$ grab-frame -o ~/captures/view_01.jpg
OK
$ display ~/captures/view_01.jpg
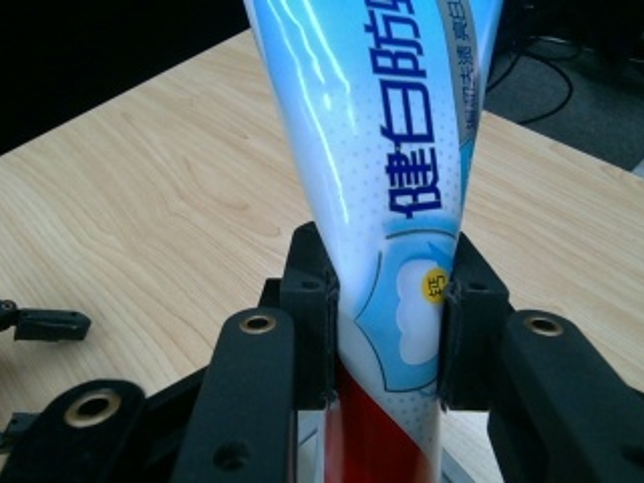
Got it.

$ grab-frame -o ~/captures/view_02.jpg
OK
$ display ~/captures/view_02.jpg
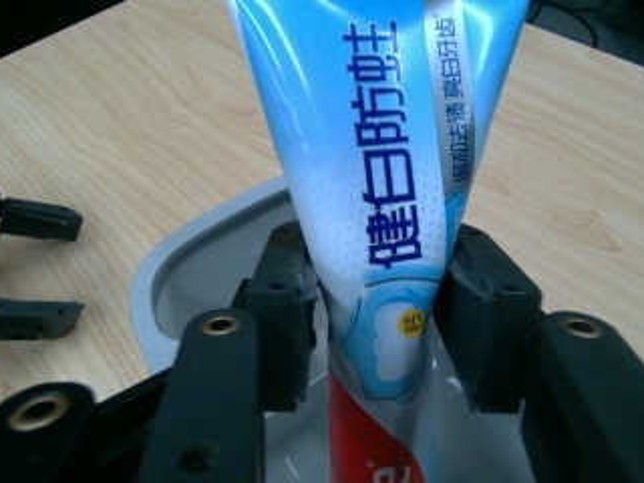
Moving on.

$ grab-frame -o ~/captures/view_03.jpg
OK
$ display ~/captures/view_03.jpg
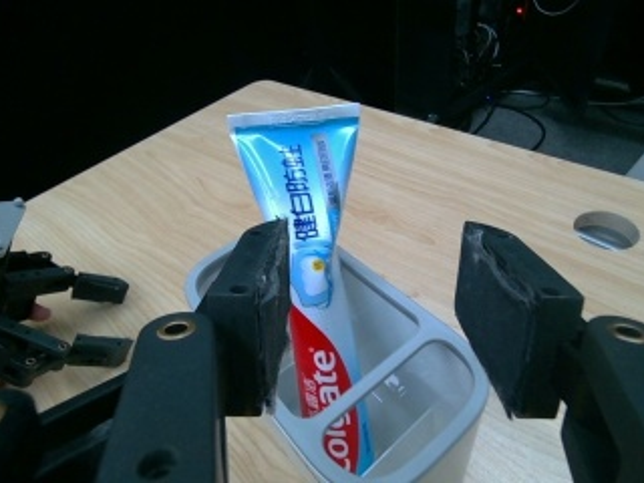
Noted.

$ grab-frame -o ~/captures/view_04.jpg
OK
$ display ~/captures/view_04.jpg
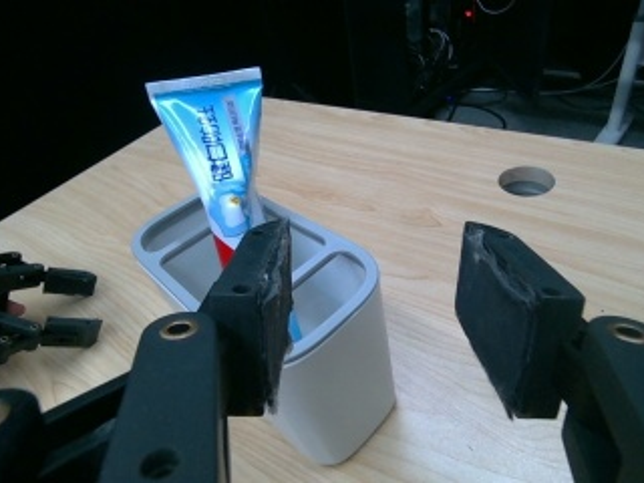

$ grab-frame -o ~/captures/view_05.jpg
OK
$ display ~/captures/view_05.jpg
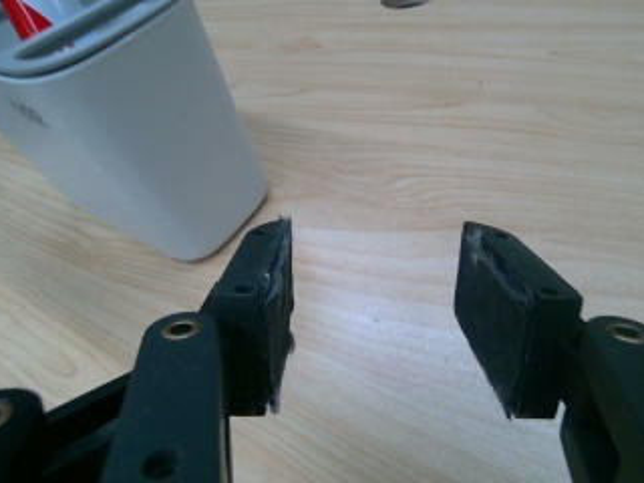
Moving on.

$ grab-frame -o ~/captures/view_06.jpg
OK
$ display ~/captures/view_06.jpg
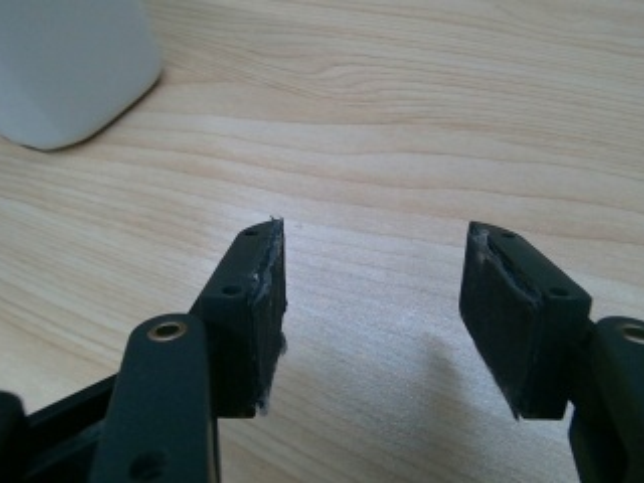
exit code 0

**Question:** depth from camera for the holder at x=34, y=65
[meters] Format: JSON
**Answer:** {"answer_m": 0.146}

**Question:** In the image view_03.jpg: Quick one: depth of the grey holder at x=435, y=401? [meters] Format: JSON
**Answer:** {"answer_m": 0.201}

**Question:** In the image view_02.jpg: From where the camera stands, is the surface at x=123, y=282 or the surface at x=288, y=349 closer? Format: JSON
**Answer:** {"answer": "surface at x=288, y=349"}

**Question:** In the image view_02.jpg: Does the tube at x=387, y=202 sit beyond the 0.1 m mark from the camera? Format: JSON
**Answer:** {"answer": false}

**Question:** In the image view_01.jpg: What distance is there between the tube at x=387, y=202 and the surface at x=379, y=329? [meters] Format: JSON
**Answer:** {"answer_m": 0.022}

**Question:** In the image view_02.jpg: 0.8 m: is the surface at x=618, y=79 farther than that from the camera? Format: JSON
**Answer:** {"answer": false}

